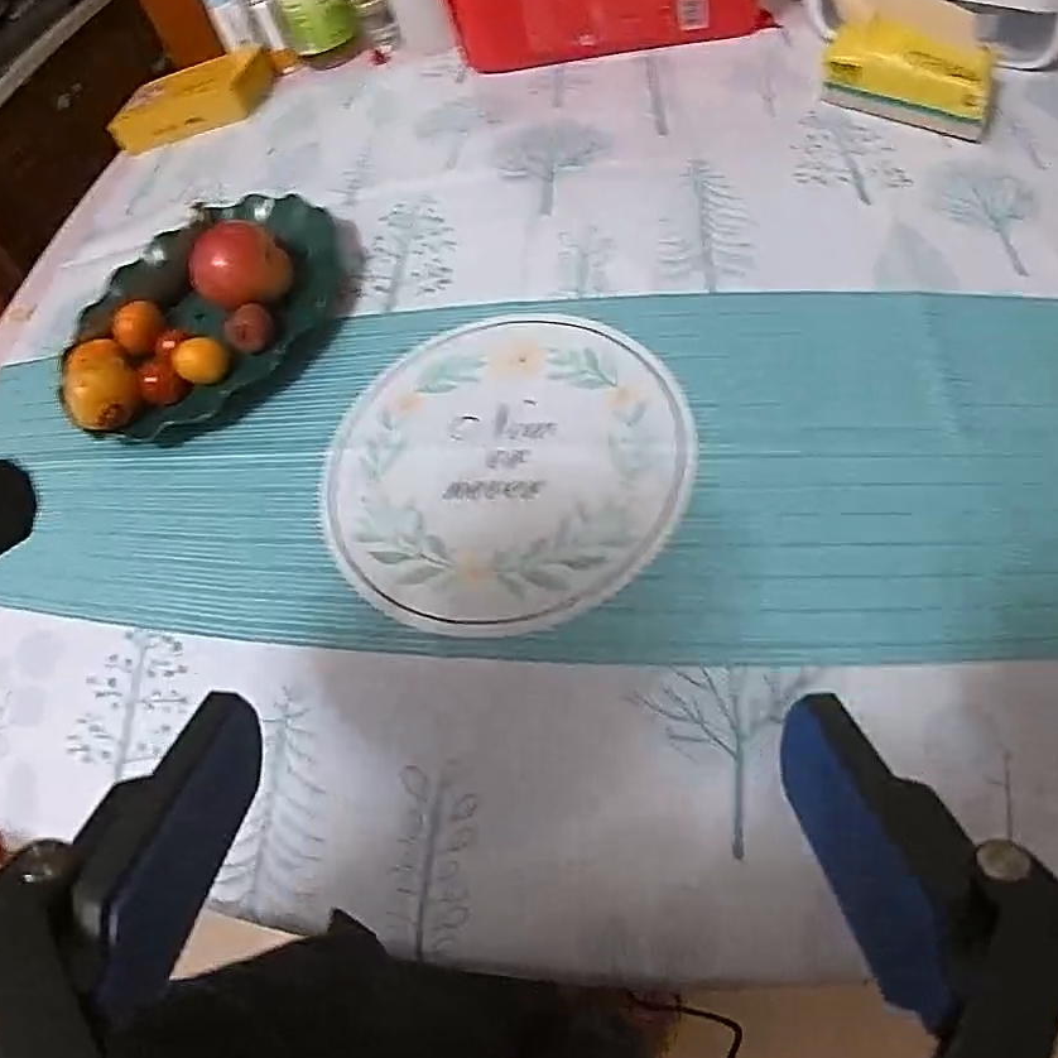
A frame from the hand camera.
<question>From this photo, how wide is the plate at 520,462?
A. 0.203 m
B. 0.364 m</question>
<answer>A.</answer>
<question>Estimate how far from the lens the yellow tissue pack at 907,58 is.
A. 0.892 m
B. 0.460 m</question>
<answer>B.</answer>
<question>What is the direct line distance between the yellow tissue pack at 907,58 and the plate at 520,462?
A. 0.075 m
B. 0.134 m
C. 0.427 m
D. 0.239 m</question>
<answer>C.</answer>
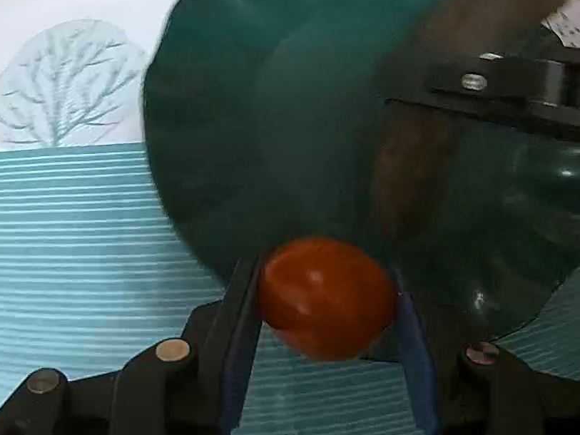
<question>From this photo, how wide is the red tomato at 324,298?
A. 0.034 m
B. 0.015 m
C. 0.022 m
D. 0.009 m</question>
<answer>A.</answer>
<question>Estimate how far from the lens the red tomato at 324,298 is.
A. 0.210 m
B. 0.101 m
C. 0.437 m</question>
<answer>B.</answer>
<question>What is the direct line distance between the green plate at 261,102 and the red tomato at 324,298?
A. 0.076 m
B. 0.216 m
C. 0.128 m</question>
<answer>C.</answer>
